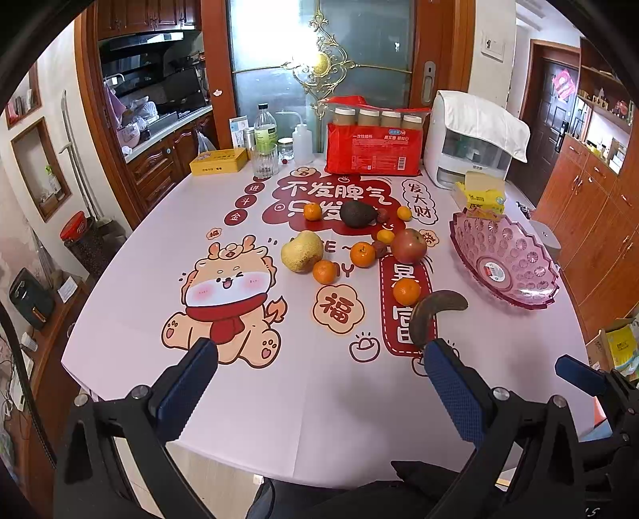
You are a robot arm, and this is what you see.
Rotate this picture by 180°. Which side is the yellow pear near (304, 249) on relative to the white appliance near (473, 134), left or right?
right
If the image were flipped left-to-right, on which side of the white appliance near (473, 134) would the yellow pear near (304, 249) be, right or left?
right
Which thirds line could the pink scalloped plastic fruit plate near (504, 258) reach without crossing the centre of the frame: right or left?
right
